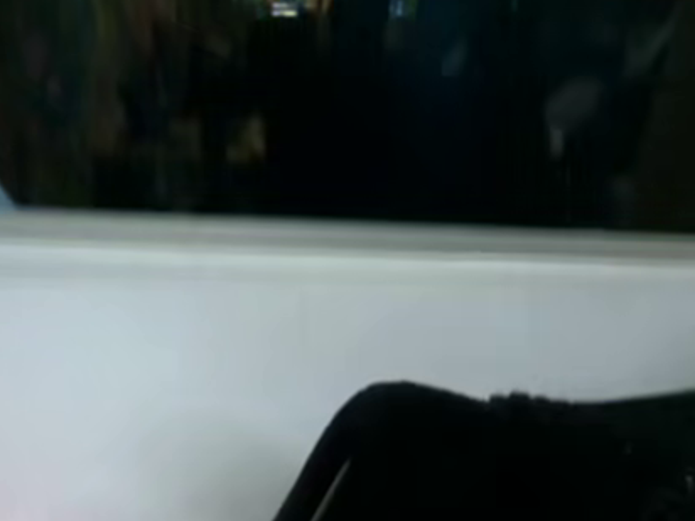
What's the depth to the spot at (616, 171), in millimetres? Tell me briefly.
Approximately 426 mm.
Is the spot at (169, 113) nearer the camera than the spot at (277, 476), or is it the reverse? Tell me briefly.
Going with the spot at (169, 113).
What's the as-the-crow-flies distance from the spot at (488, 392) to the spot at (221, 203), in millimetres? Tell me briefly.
Close to 259 mm.
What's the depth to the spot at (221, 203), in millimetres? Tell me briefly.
Maybe 410 mm.
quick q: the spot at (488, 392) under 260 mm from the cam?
no
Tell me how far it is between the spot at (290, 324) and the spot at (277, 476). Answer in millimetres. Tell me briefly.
~140 mm
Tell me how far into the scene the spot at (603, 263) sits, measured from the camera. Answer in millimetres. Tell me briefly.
Looks like 422 mm.
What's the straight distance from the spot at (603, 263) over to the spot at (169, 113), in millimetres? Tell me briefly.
Around 341 mm, point to point.
